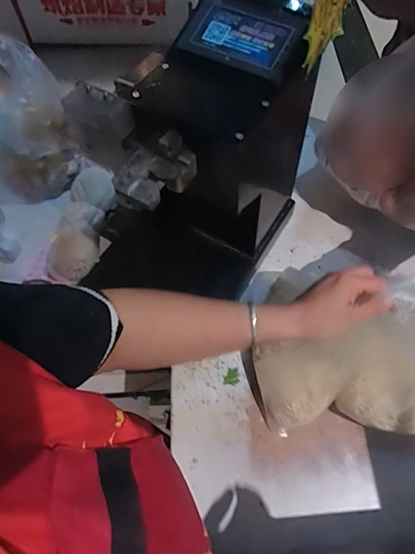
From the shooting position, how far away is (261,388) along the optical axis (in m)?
0.65

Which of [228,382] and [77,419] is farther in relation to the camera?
[228,382]

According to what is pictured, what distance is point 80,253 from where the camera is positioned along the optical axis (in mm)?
692

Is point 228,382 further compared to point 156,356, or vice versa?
point 228,382

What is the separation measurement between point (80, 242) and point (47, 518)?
52.8 centimetres

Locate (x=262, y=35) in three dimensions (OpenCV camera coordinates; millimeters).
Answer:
(64, -278, 452)

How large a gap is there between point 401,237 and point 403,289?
0.43m

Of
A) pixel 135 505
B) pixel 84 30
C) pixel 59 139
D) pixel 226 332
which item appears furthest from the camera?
pixel 84 30

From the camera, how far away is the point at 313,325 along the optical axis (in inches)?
16.95

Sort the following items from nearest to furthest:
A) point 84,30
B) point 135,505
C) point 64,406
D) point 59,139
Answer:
point 64,406, point 135,505, point 59,139, point 84,30

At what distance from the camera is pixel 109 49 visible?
7.844 feet

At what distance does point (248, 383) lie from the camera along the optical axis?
0.67 metres

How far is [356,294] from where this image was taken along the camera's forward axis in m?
0.43

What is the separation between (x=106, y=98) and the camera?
1.436ft

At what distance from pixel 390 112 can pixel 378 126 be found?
29 millimetres

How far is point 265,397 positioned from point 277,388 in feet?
0.08

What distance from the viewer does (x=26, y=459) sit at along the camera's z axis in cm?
21.7

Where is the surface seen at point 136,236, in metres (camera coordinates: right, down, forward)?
(-0.138, -0.080, 0.795)

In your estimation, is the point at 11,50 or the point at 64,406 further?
the point at 11,50

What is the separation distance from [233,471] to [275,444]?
0.07 m

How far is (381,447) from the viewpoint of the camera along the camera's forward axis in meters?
0.63

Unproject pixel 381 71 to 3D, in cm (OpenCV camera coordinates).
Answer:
(26.7, -31.7, 59.6)
